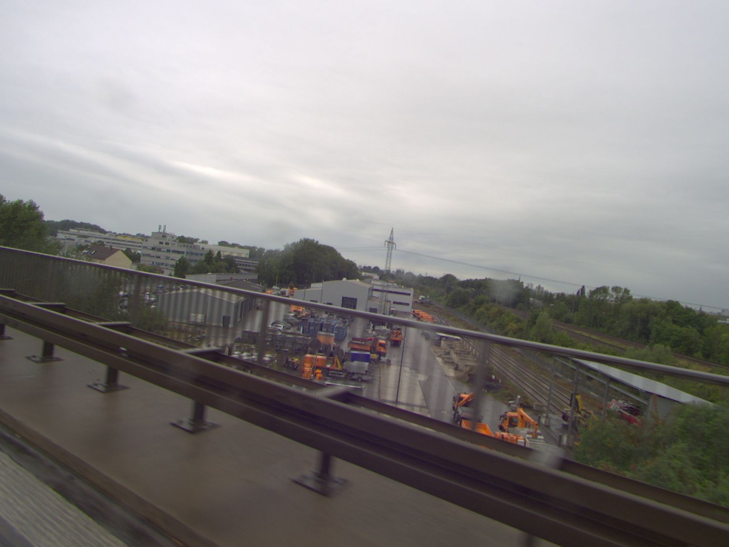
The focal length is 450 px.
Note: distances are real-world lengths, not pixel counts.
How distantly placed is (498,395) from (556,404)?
28.3 ft

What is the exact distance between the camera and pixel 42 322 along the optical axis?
14.9 feet

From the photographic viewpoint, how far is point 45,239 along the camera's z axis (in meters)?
61.8

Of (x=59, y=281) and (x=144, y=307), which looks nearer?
(x=144, y=307)

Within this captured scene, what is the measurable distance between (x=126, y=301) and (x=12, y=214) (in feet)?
204

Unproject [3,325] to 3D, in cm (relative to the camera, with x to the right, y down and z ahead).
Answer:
(-461, 64, 589)

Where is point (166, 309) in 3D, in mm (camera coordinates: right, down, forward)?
(-2378, 420, 5476)

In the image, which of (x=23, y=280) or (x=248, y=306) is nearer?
(x=248, y=306)

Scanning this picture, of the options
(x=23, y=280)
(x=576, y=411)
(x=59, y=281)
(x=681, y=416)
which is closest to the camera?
(x=59, y=281)

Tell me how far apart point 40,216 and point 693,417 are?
6793 centimetres

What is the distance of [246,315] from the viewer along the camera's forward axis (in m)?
4.71

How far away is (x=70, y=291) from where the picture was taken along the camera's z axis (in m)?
6.77

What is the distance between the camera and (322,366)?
64233mm

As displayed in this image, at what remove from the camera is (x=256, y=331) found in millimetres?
4760

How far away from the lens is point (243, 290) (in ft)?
15.6

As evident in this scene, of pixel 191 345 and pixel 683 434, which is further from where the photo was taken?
pixel 191 345

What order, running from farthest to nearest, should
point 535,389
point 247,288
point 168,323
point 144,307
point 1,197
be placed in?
point 535,389, point 1,197, point 144,307, point 168,323, point 247,288

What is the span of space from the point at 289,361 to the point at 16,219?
3727cm

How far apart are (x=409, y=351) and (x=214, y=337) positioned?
2.42 m

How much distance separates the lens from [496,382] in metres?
69.2

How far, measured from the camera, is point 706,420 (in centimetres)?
1975

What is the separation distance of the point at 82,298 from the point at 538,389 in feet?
253

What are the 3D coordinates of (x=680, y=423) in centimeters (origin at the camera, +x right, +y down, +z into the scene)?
(1427, 650, 1967)
